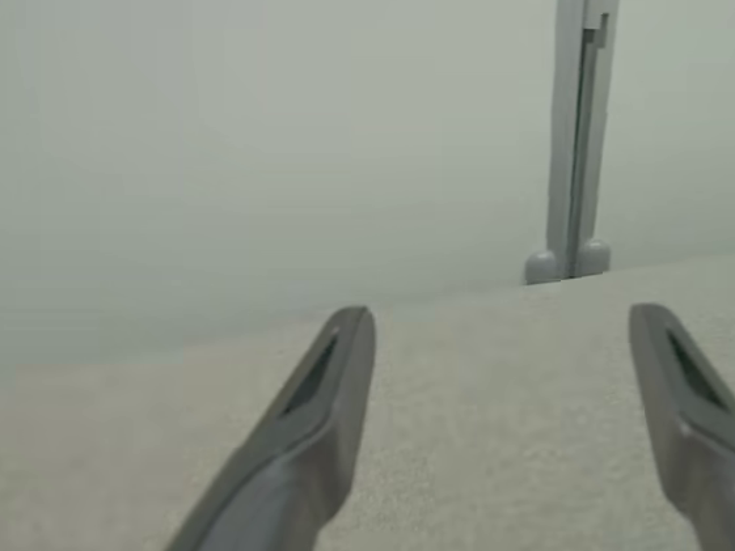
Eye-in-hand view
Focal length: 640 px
How far does the spot at (250,403) lie from the point of view of this shot? 36.3 centimeters
How far does the spot at (303,255) lie from the point of view of this shot? 69.7 centimeters
From this vantage point, how far off is the spot at (207,117)? 62.0 centimeters
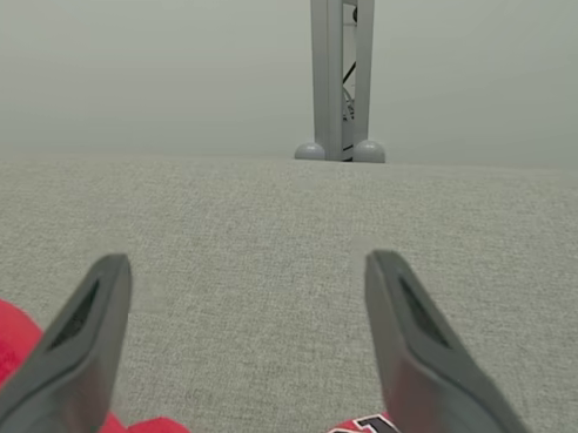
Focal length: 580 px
How far does the spot at (310,2) lie from the point of view of this shot? 63.9 centimeters
How far does the spot at (334,174) lie from the point of view of this shot? 41.7 centimeters
From this vantage point, how far off is the spot at (192,163)? 43.8 centimeters
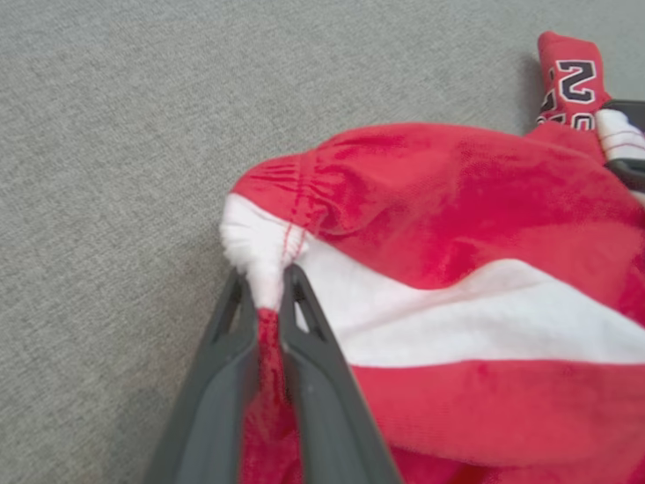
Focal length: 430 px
How far does the spot at (222,135) lie from the point of view of this shot? 16.6 centimeters
How far does the spot at (16,40) lie from the point of view of this shot? 15.2 centimeters
From this vantage point, how far off is the spot at (43,34)? 15.8 centimeters
